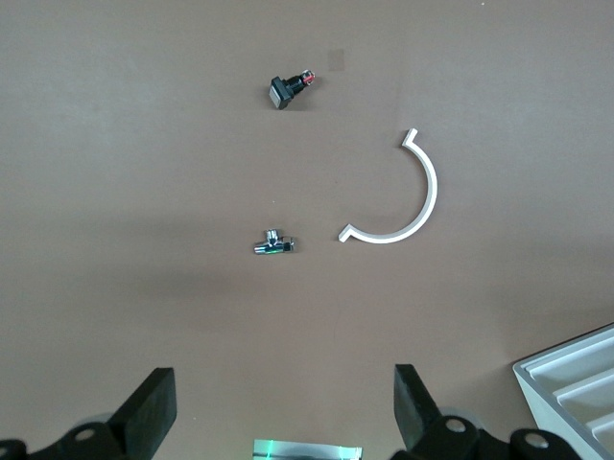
> I need to center on the white curved hook. Shift left or right?
A) right
B) left
A)
> How far up or down in the gripper frame must the TCP shift to be aligned with the white curved hook?
A) down 32 millimeters
B) up 32 millimeters
B)
> how far in front of the tool tip is the white curved hook, along the approach
A) 407 millimeters
B) 693 millimeters
A)
